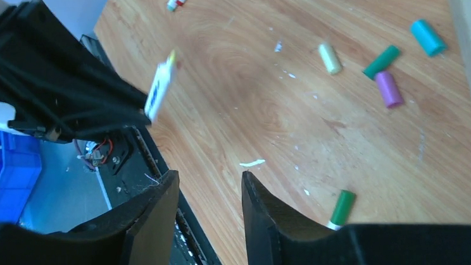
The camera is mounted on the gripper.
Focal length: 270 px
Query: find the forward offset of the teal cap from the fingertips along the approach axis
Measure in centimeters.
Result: 12.0 centimeters
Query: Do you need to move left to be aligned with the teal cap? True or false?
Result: false
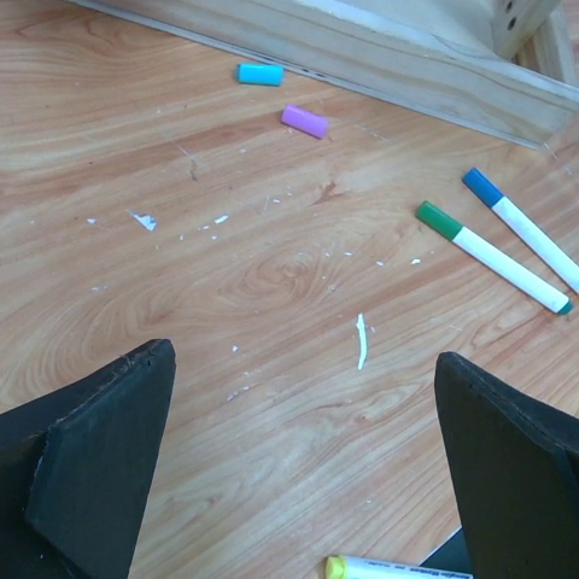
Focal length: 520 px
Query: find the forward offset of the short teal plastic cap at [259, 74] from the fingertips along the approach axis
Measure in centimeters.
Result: 25.4 centimeters
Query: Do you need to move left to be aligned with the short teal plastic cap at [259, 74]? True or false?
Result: true
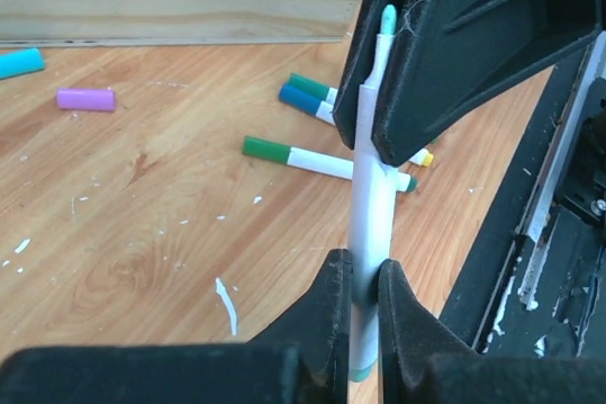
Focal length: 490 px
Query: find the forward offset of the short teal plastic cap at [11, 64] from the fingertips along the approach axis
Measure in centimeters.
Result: 16.0 centimeters
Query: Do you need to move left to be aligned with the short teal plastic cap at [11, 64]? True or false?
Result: true
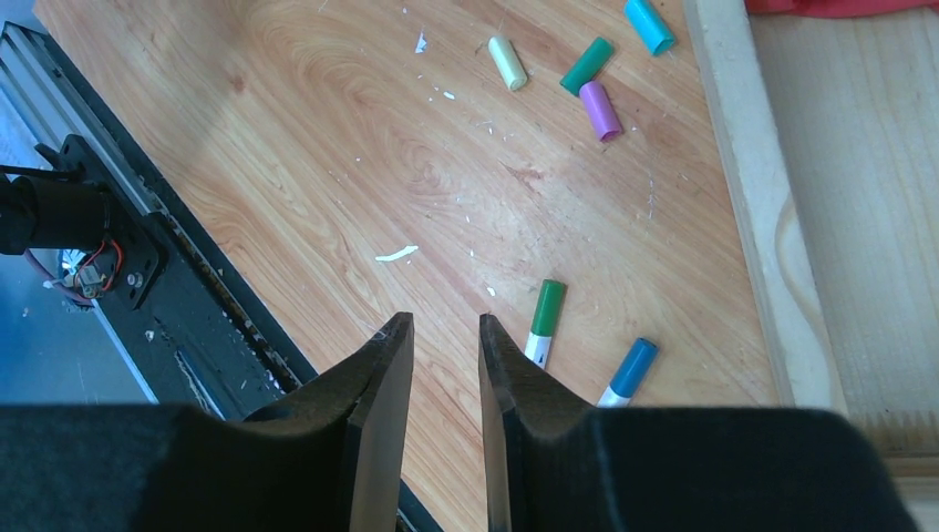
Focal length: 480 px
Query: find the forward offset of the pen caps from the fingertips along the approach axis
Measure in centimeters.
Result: 16.1 centimeters
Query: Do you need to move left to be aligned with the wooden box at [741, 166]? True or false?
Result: false
